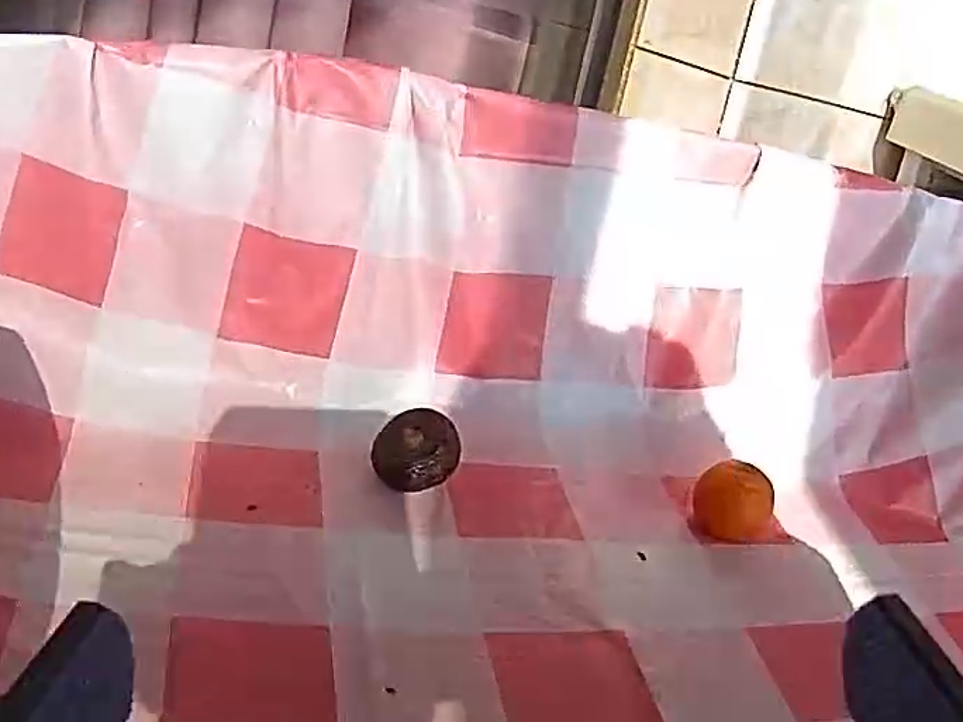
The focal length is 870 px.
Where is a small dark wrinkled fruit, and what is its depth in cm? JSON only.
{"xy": [420, 448], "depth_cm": 36.8}
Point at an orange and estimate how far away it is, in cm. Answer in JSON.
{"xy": [732, 505], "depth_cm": 38.3}
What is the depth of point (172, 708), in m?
0.245
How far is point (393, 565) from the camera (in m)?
0.332
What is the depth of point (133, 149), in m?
0.342
